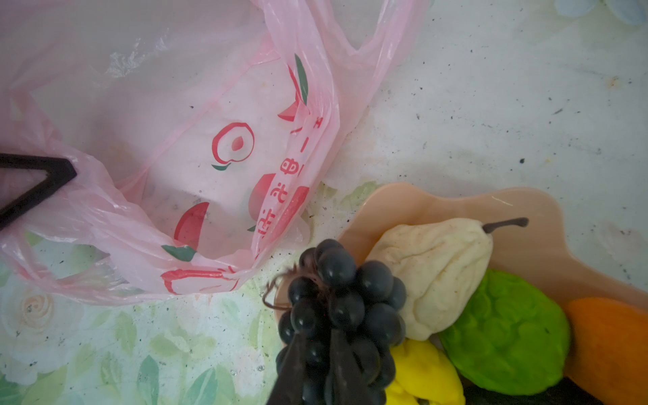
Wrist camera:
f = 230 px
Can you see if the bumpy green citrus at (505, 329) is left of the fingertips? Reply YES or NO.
NO
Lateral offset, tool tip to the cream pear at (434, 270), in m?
Approximately 0.068 m to the right.
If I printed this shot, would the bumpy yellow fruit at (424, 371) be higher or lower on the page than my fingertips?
The bumpy yellow fruit at (424, 371) is lower in the shot.
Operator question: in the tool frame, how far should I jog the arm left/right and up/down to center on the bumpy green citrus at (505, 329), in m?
To center the bumpy green citrus at (505, 329) on the tool axis, the gripper moves 0.114 m to the right and 0.031 m down.
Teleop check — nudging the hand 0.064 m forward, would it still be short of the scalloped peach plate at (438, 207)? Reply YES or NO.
YES
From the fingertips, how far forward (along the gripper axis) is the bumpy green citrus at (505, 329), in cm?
It's 3.0 cm.
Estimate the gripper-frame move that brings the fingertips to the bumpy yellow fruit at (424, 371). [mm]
Using the gripper's own axes, the move from the fingertips to the bumpy yellow fruit at (424, 371) is 68 mm to the right, 57 mm down and 23 mm forward.
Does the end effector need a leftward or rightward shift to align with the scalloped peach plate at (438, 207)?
Right for the scalloped peach plate at (438, 207).
